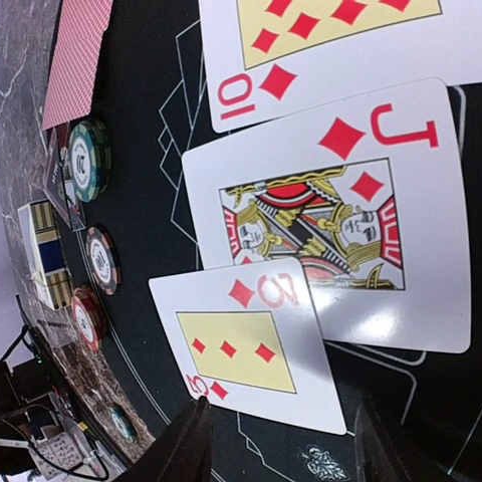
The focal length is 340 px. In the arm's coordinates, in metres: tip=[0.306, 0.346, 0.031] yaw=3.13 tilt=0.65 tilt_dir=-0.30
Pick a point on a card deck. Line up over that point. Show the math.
Card deck: at (346, 186)
Where the gripper would land: (311, 390)
Error right in the picture ≈ 0.009 m
Error up in the picture ≈ 0.066 m
Picture right, in the arm's axes = (cos(yaw), sin(yaw)) = (cos(3.13), sin(3.13)) = (-1.000, 0.012)
Picture up, in the arm's axes = (-sin(yaw), cos(yaw)) = (-0.012, -1.000)
Move = error right × picture right + error up × picture up = 0.009 × (-1.000, 0.012) + 0.066 × (-0.012, -1.000) = (-0.010, -0.066) m
Target = tip + move = (0.306, 0.346) + (-0.010, -0.066) = (0.296, 0.280) m
Length of the move = √((-0.010)² + (-0.066)²) = 0.067 m
Lined up before the move (within 0.02 m)? 0.067 ≥ 0.02, so no
